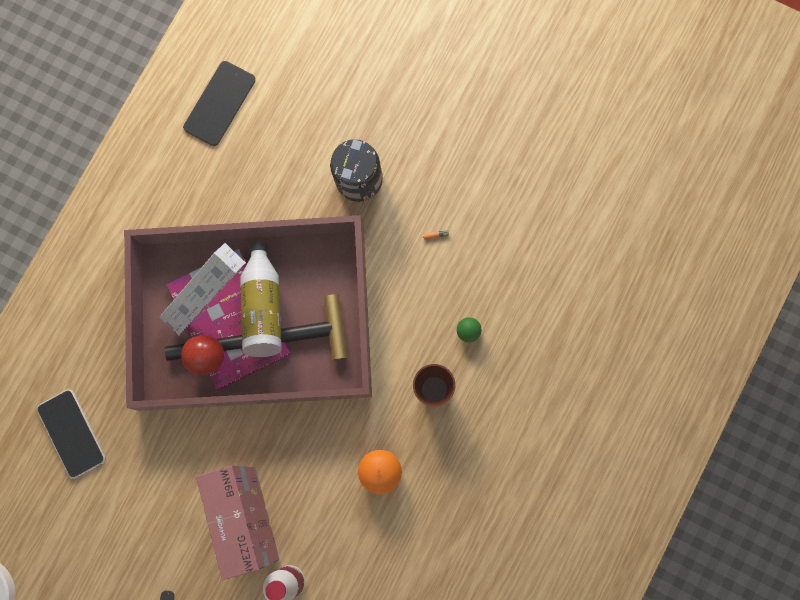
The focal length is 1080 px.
Which is nearer to us in this shot, the box at (237, 520) or the point at (239, 182)?
a. the box at (237, 520) b. the point at (239, 182)
-> a
Which is nearer to us in this shot, the phone at (71, 434) or the point at (781, 432)?
a. the point at (781, 432) b. the phone at (71, 434)
-> b
At what distance from the camera does the hammer at (295, 333) appear?
a. 1.07m b. 1.82m
-> b
Compute the depth of the point at (309, 295) in camera coordinates.
a. 0.59m b. 3.29m c. 1.05m d. 1.86m
-> d
How far off is the point at (333, 287) from whoever took this picture?
a. 1.00m b. 1.86m
-> b
What's the z-distance of the ball at (469, 329) from the camera?
a. 16.22m b. 7.80m c. 1.80m d. 3.75m
-> c
How far does the point at (265, 307) lie from the point of view of this shot?
a. 0.88m b. 1.77m
-> b
Quick one: depth of the point at (190, 55)?
a. 1.94m b. 2.98m
-> a
